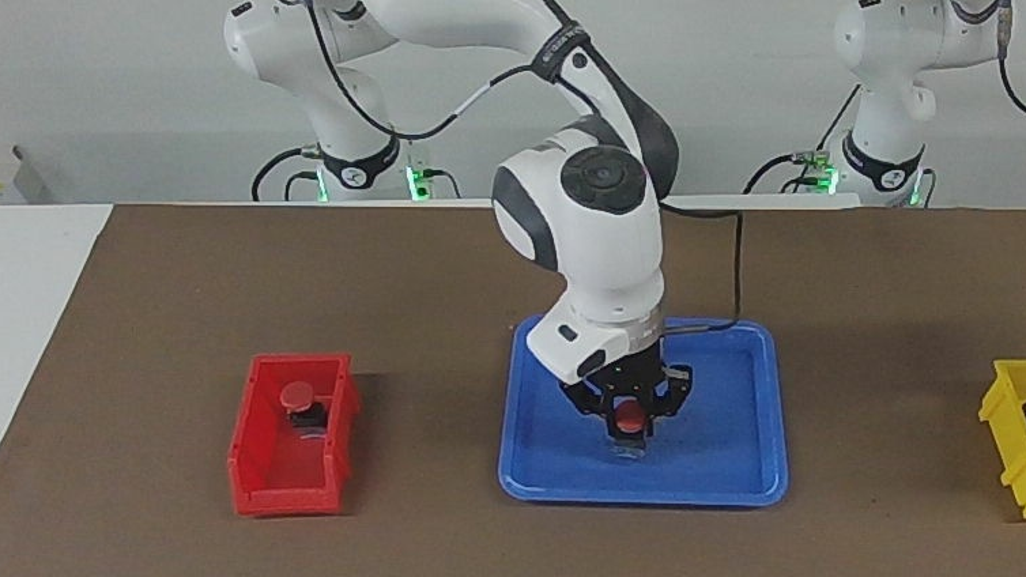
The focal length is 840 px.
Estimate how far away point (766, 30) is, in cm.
170.3
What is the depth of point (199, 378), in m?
1.053
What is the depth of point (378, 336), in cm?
110.2
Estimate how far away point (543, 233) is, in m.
0.698
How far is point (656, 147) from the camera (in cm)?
74.6
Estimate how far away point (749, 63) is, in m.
1.770
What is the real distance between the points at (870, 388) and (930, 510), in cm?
17.7
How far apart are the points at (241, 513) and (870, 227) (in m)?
0.919
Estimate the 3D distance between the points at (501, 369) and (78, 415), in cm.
51.6
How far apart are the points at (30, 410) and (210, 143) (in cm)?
103.0
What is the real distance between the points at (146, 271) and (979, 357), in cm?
113.2
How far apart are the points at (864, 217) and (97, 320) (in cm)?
107.8
